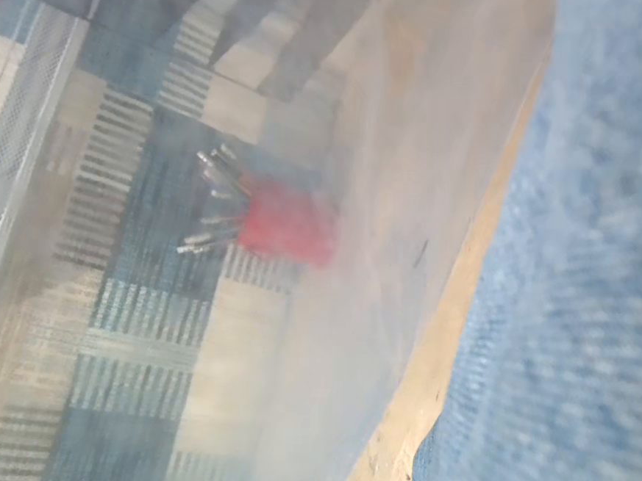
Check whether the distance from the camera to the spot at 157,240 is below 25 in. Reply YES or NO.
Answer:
NO
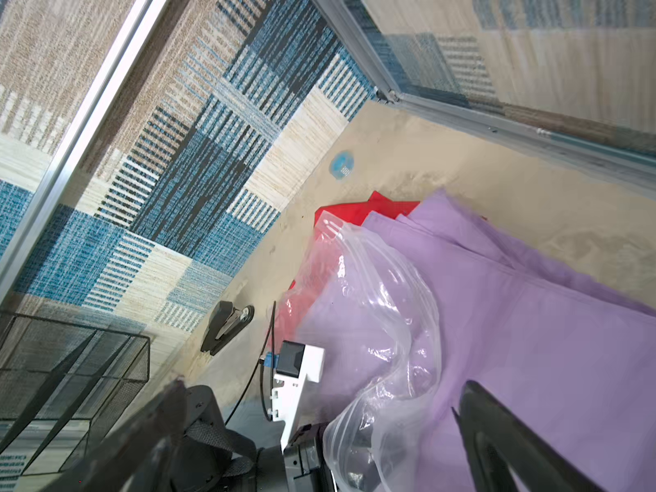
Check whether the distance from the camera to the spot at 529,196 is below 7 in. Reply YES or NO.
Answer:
NO
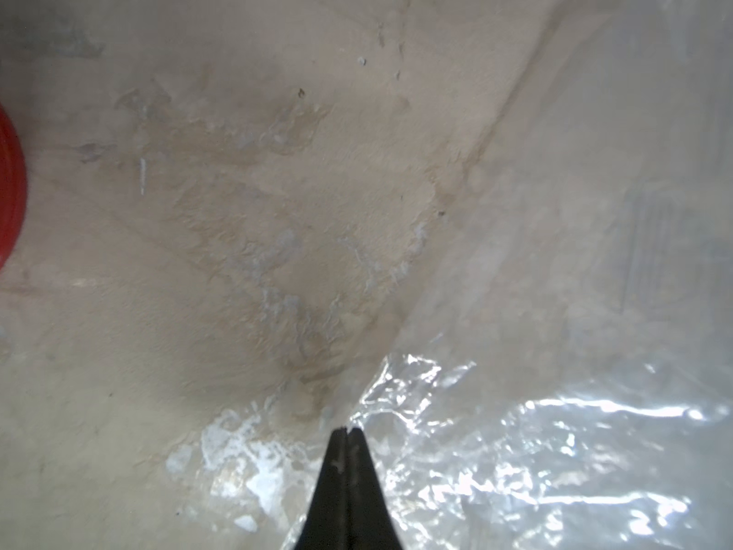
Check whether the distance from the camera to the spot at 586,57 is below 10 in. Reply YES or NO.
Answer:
YES
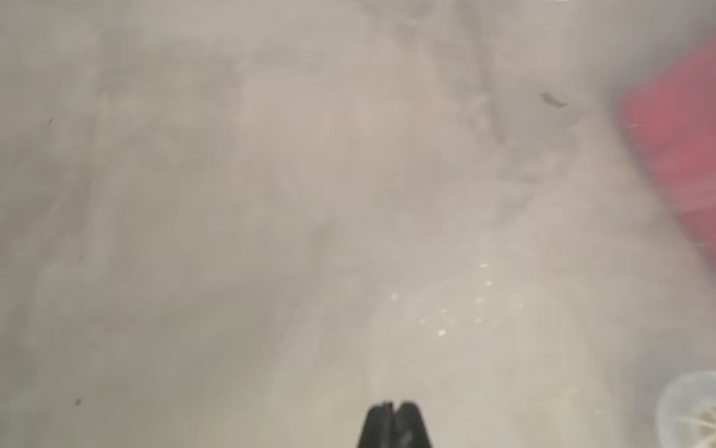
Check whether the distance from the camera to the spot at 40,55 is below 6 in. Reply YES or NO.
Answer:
NO
